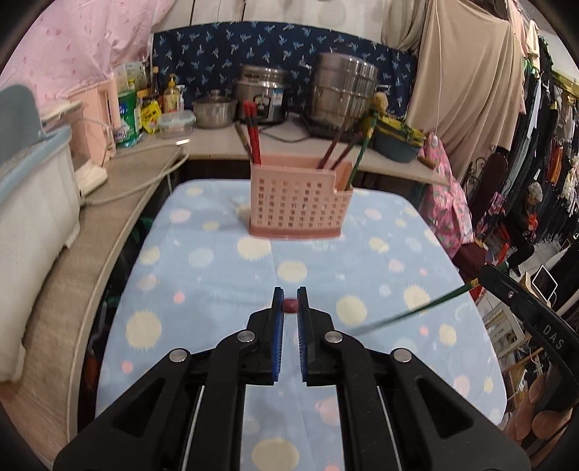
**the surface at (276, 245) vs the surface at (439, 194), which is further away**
That would be the surface at (439, 194).

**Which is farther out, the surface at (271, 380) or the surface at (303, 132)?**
My answer is the surface at (303, 132).

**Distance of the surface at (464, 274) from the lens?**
Roughly 90.9 centimeters.

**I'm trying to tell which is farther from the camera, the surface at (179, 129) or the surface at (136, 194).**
I think the surface at (179, 129).

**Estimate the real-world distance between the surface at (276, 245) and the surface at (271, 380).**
approx 34.7 centimeters

